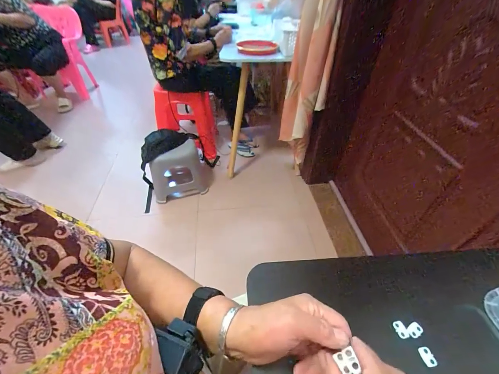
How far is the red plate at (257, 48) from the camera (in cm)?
118.1
